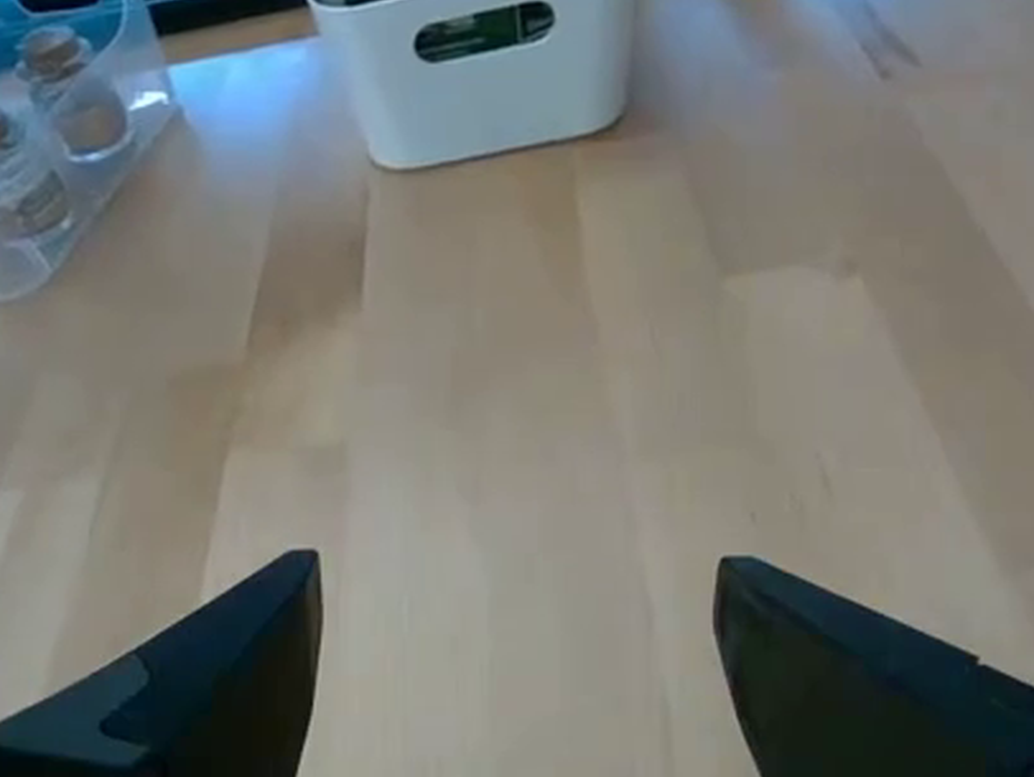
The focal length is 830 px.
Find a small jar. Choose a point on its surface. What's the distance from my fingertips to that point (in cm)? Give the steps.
Where the fingertips would meet: pixel (499, 594), depth ~ 11.0 cm
Small jar: pixel (72, 95), depth ~ 39.8 cm
Ahead = object depth - fingertip depth = 39.8 - 11.0 = 28.8 cm
Right of the fingertips ~ -18.0 cm
Down from the fingertips ~ -19.1 cm
Straight-line distance = sqrt(ahead**2 + right**2 + down**2) = sqrt(28.8**2 + (-18.0)**2 + (-19.1)**2) = 39.0 cm
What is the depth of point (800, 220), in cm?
31.9
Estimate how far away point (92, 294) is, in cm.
38.1
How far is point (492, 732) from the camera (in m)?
0.223
